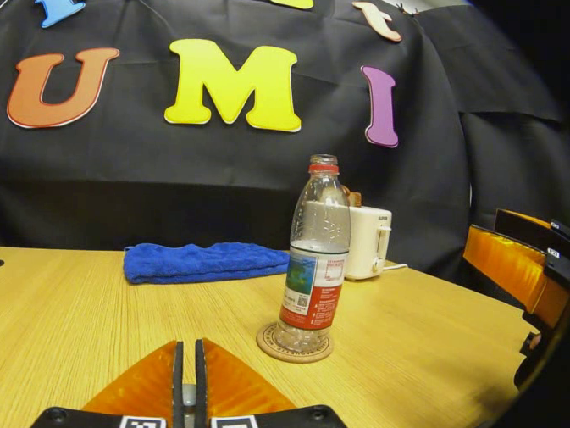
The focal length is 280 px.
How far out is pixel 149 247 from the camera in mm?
509

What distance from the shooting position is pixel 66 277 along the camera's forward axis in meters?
0.331

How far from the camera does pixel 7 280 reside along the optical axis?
249 mm

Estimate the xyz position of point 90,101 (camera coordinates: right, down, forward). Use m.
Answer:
(-0.428, -0.327, 0.473)

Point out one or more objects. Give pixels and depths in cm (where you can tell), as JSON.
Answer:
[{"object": "wooden table", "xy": [8, 331], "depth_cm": 14.5}, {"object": "blue towel", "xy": [205, 262], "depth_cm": 46.5}, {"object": "white toaster", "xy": [370, 241], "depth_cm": 51.8}, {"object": "water bottle", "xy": [317, 255]}, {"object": "round coaster", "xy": [296, 357], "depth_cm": 25.0}]

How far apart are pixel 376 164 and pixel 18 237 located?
39.23 inches

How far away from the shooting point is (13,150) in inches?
14.84

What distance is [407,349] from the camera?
0.927ft

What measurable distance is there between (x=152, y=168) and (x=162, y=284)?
306 millimetres

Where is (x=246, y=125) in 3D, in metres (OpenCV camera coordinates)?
(-0.082, -0.244, 0.628)

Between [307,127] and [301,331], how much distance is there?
0.577 meters

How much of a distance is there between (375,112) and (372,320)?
0.657 m

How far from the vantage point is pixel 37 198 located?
0.420m

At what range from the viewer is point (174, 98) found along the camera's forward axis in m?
0.561

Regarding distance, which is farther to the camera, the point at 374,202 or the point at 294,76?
the point at 374,202

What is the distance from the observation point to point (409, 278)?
0.597 m

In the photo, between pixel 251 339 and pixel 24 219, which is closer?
pixel 251 339

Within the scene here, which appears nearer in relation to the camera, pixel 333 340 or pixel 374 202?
pixel 333 340
